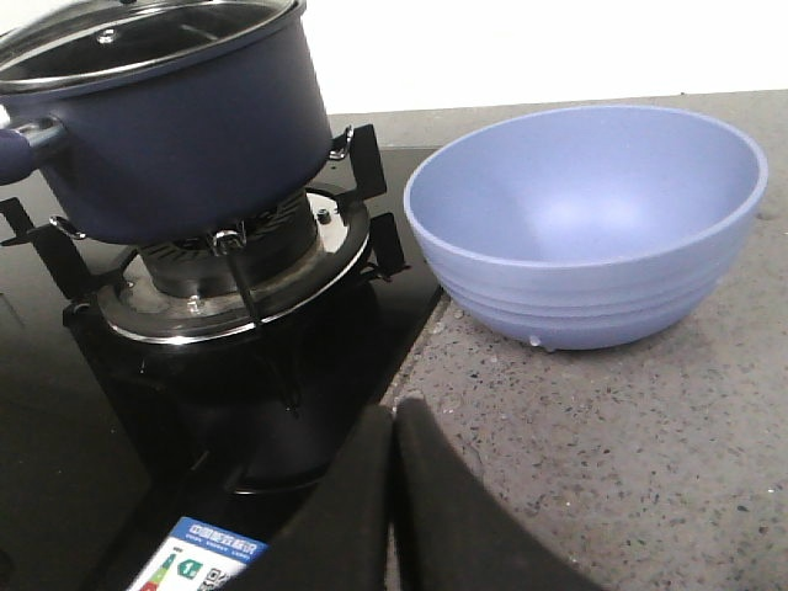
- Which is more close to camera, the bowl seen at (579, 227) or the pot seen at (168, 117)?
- The pot is nearer the lens.
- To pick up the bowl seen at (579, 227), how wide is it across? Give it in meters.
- Approximately 0.12 m.
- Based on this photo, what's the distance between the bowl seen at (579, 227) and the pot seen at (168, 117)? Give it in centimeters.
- Looks like 21 cm.
